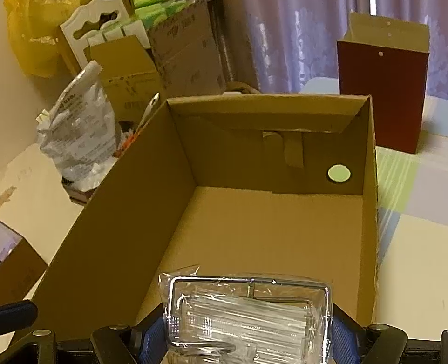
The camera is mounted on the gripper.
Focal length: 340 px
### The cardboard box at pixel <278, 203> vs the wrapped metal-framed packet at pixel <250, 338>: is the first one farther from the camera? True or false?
true

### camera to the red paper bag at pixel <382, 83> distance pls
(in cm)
The red paper bag at pixel <382, 83> has a depth from the camera of 37.0cm.

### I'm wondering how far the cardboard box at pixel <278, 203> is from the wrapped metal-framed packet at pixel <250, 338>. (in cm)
The straight-line distance between the wrapped metal-framed packet at pixel <250, 338> and the cardboard box at pixel <278, 203> is 28.8cm.

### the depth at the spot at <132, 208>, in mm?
The camera is separated from the spot at <132, 208> by 317mm.

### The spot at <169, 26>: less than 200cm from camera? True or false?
true

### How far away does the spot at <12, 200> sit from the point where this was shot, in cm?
The spot at <12, 200> lies at roughly 109.4cm from the camera.

